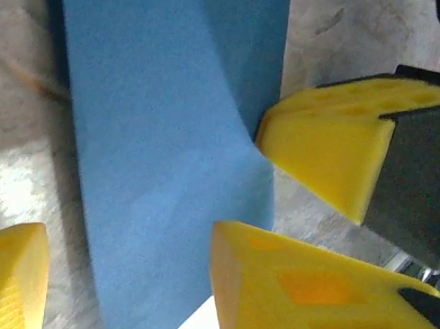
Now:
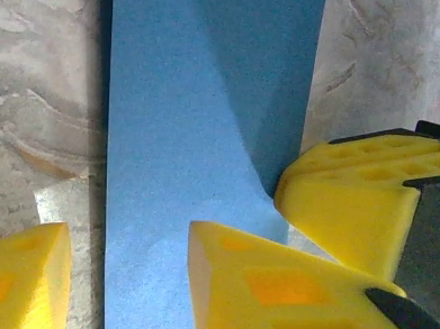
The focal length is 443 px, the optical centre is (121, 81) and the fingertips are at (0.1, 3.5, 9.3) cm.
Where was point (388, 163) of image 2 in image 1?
[368, 101]
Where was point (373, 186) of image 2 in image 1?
[350, 121]
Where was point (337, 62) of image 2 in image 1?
[325, 5]
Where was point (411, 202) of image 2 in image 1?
[386, 134]
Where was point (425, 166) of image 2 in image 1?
[402, 102]
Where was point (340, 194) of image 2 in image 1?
[319, 131]
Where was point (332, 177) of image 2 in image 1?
[312, 115]
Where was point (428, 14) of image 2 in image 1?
out of view
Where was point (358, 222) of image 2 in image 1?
[336, 156]
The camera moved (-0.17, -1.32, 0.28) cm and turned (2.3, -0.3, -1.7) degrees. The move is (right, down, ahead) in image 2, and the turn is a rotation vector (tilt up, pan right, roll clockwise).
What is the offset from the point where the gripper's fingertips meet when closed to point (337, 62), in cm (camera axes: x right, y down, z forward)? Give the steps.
Same point in image 1: (325, 5)
Lens distortion: small
With the camera's turn undone = (325, 5) rotated by (-2.3, 0.3, 1.7) degrees = (329, 29)
Disparity in y = 29 − 62 = -33 px
Pixels from centre = 29 − 81 = -52 px
Depth = (focal length × move down − pixels from centre × move ahead) / disparity = (443 × (-1.32) − (-52) × 0.28) / (-33) = (-584.76 − (-14.56)) / (-33) = -570.2 / (-33) = 17.3 cm
Right of the camera = (x − centre x) × depth / focal length = (337 − 121) × 17.3 / 443 = 8.4 cm
Down from the camera = (y − centre y) × depth / focal length = (62 − 81) × 17.3 / 443 = -0.7 cm
From the fingertips = (right, down, depth) − fingertips = (8.4, -0.7, 17.3) − (0.1, 3.5, 9.3) = (8.3, -4.2, 8.0) cm
Would closing now pinch that exact spot? no
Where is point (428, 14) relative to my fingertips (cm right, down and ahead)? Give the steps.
Same point in image 1: out of view, so can't triangulate
Depth ≈ 23.2 cm
Right of the camera ≈ 16.3 cm
Down from the camera ≈ -3.6 cm
From the fingertips = (right, down, depth) − fingertips = (16.3, -3.6, 23.2) − (0.1, 3.5, 9.3) = (16.2, -7.1, 13.9) cm
Would closing now pinch that exact spot? no
